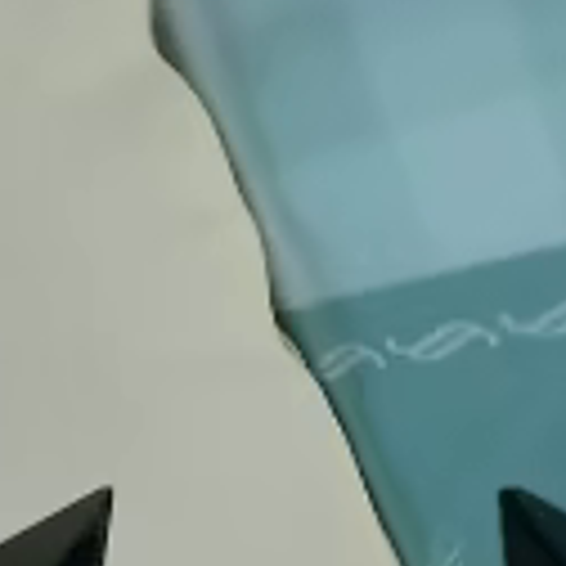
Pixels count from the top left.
Input: Need the closer of pixel (518, 307) and pixel (388, 541) to the camera. Use a full sentence.
Output: From the camera's viewpoint, the closer of pixel (518, 307) and pixel (388, 541) is pixel (518, 307).
Input: Could you estimate how far pixel (406, 276) is from the camera (cm)? Tell me briefly.
Output: Measured from the camera, pixel (406, 276) is 28.5 cm away.
Input: I'm trying to figure out how much farther back pixel (128, 29) is than pixel (536, 2). Any idea (cm)? Use a full sentence.
Output: In this image, pixel (128, 29) is behind pixel (536, 2) by roughly 6.0 cm.
Input: what depth is pixel (60, 15) at
[cm] Tell me briefly.
Output: The camera depth at pixel (60, 15) is 31.1 cm.
